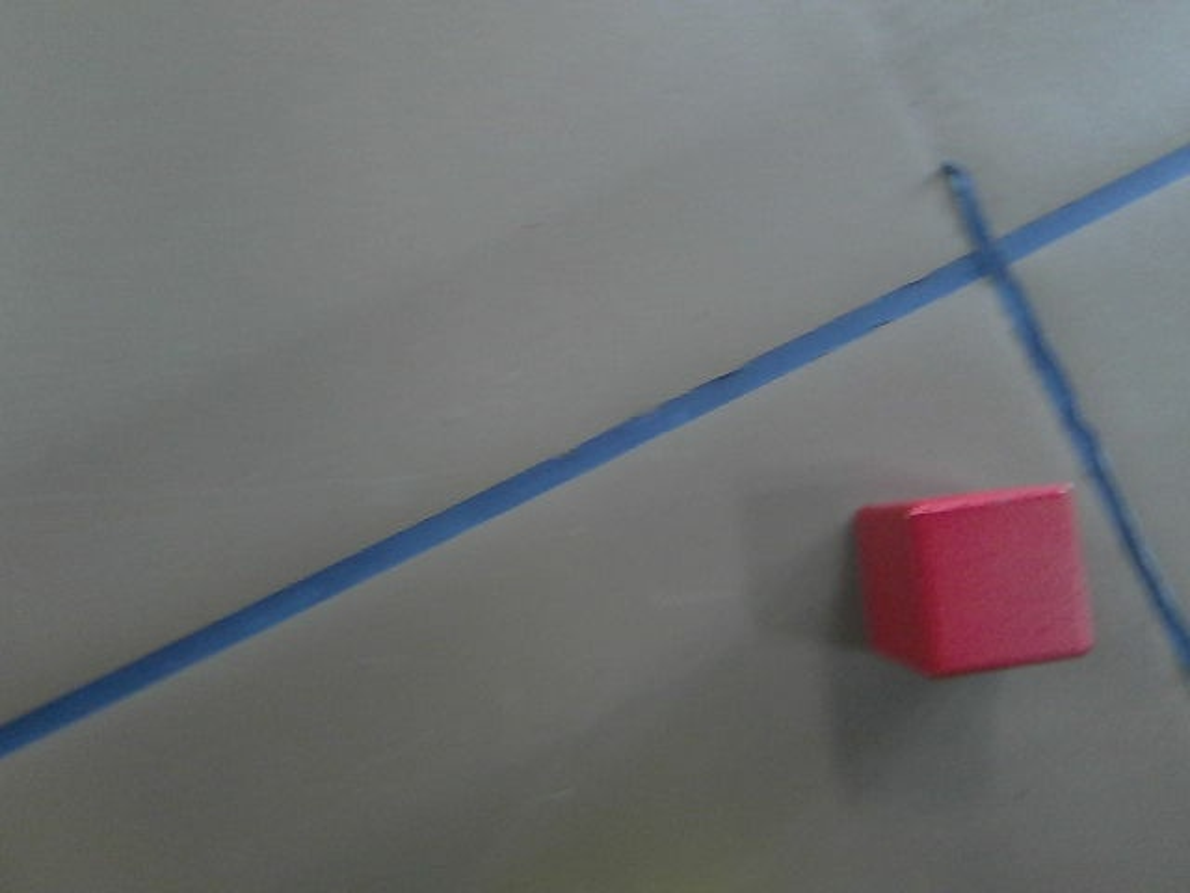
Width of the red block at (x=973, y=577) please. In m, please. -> 0.066 metres
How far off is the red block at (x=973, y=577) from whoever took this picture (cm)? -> 24.7 centimetres
